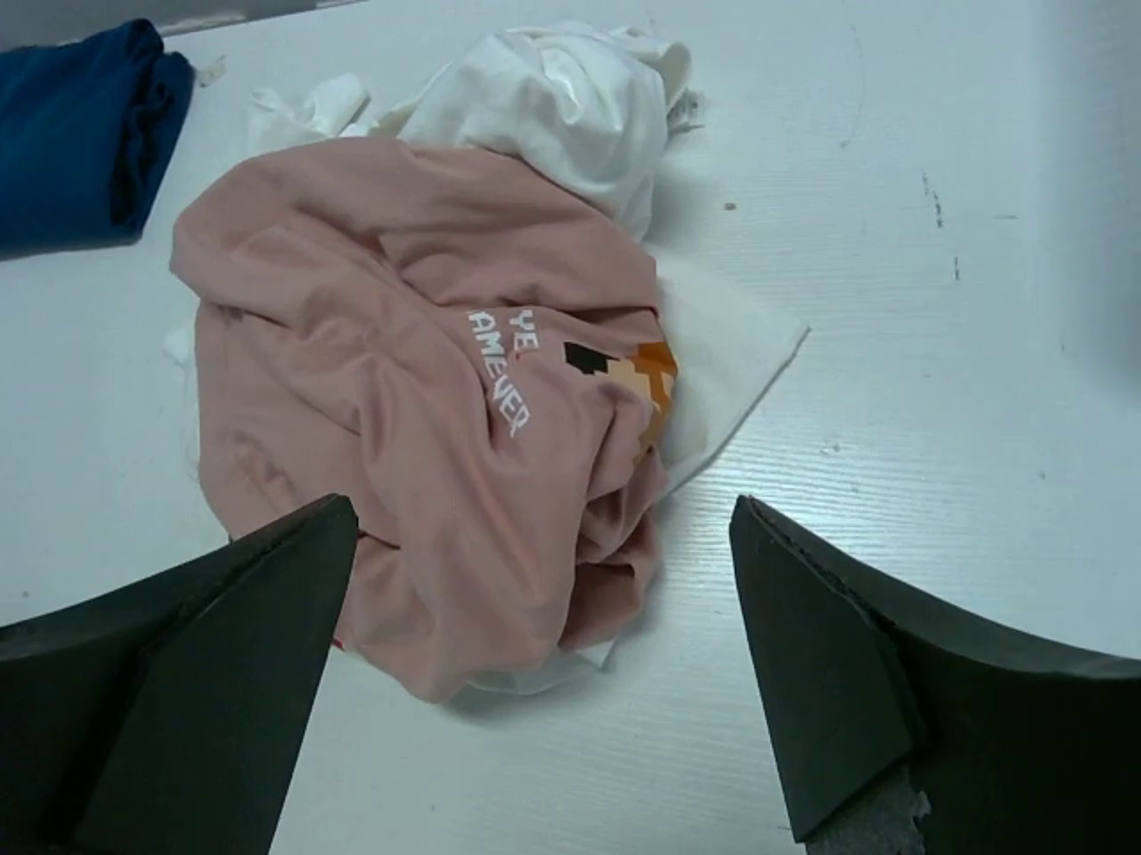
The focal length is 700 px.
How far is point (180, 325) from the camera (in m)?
0.508
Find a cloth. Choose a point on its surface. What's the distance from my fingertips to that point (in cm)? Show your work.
Where the fingertips would meet: at (541, 516), depth ≈ 14.9 cm
Cloth: at (430, 339), depth ≈ 36.0 cm
Forward = object depth - fingertip depth = 36.0 - 14.9 = 21.1 cm
Right of the fingertips ≈ -6.6 cm
Down from the fingertips ≈ -6.7 cm
Straight-line distance = sqrt(forward^2 + right^2 + down^2) = sqrt(21.1^2 + (-6.6)^2 + (-6.7)^2) = 23.1 cm
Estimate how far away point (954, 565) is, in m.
0.320
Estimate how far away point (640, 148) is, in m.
0.351
